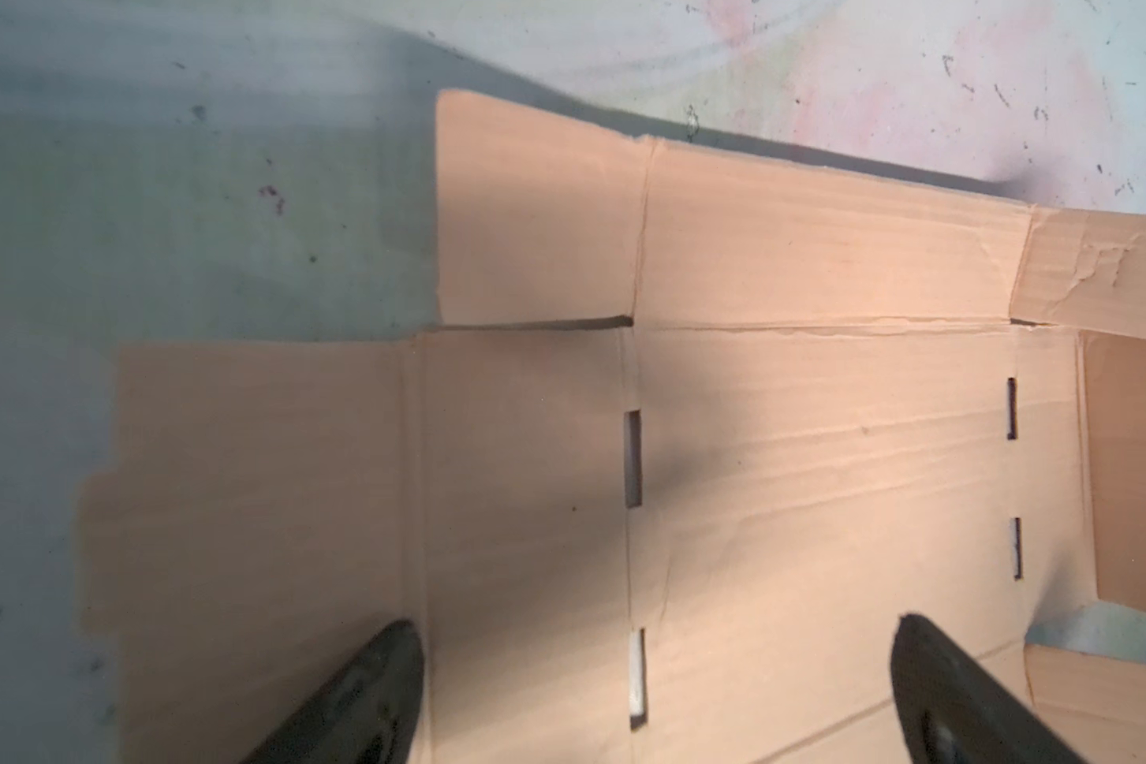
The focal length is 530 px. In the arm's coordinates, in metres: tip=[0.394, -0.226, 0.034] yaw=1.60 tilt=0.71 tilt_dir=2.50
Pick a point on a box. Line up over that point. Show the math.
Box: pixel (775, 404)
Spot straight below the gripper: (599, 599)
Gap right in the image ~ 0.046 m
Gap up in the image ~ 0.037 m
Image right, in the arm's axes = (cos(yaw), sin(yaw)) = (cos(1.60), sin(1.60)) = (-0.029, 1.000)
Image up, in the arm's axes = (-sin(yaw), cos(yaw)) = (-1.000, -0.029)
Move = gap right * image right + gap up * image up = 0.046 * (-0.029, 1.000) + 0.037 * (-1.000, -0.029) = (-0.038, 0.045) m
Target = tip + move = (0.394, -0.226) + (-0.038, 0.045) = (0.356, -0.181) m
Length of the move = sqrt((-0.038)**2 + 0.045**2) = 0.059 m
Lined up already (within 0.02 m)? 0.059 >= 0.02, so no
